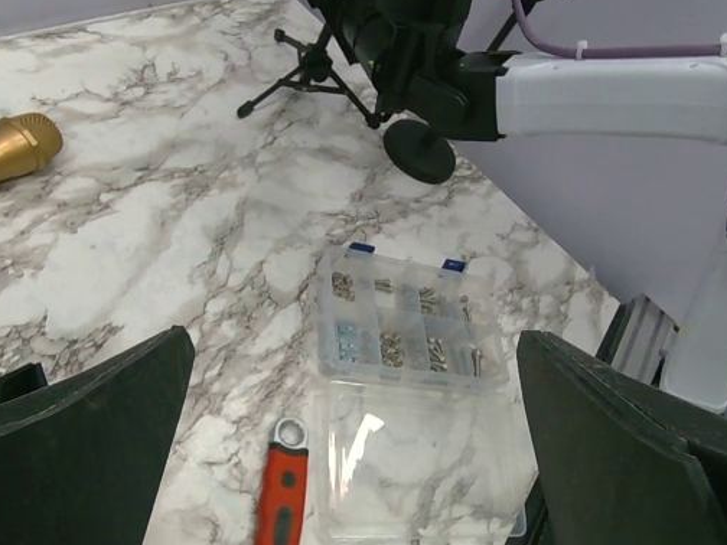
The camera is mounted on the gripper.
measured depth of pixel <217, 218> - 22.8 in
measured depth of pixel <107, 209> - 20.8 in
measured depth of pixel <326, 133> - 28.8 in
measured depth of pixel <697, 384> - 19.3 in
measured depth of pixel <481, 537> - 20.1 in
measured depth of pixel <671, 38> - 25.8 in
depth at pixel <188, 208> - 22.4 in
